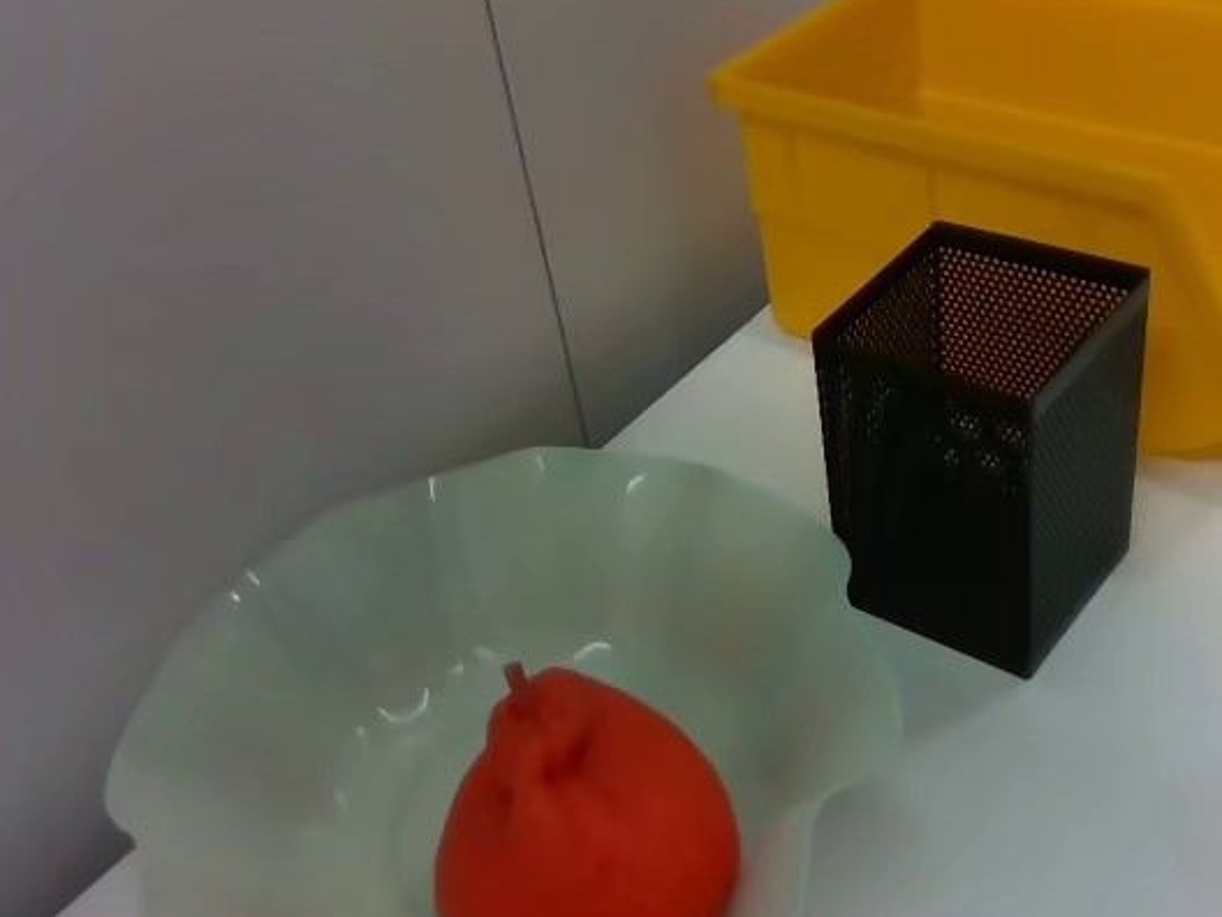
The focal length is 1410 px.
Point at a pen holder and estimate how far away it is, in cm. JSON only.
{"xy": [998, 431], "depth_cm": 37.9}
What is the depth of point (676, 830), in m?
0.35
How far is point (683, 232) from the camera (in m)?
0.61
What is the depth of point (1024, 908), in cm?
37.5
